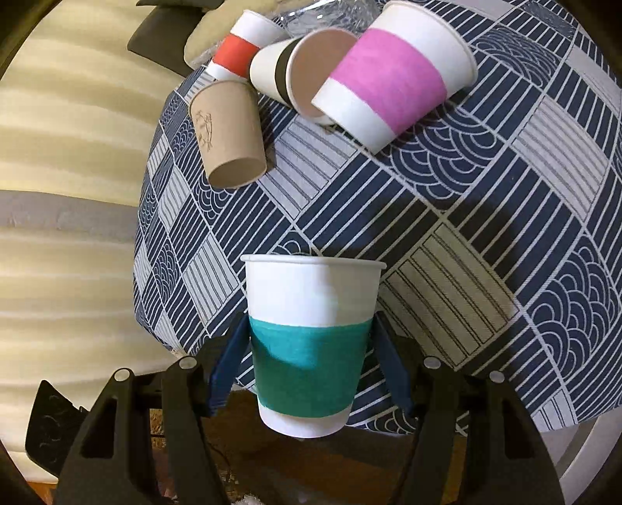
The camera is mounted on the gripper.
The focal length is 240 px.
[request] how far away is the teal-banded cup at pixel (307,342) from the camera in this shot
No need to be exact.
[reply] approx. 9 cm
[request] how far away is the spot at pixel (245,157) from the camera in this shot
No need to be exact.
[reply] approx. 16 cm
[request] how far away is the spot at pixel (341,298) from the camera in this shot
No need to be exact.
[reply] approx. 9 cm
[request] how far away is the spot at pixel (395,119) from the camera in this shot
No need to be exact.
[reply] approx. 11 cm
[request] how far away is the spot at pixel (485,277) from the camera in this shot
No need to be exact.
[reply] approx. 11 cm
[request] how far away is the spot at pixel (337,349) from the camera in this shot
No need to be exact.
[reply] approx. 9 cm
